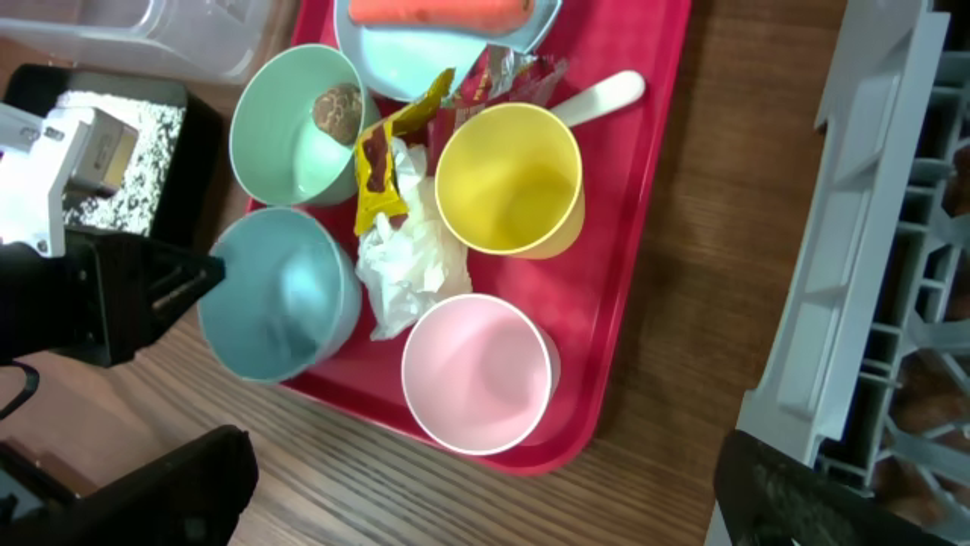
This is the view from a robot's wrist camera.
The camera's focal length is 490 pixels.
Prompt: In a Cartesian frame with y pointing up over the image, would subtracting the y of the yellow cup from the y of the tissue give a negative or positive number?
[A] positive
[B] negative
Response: B

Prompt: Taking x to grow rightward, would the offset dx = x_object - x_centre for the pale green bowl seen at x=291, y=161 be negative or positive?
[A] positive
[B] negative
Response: B

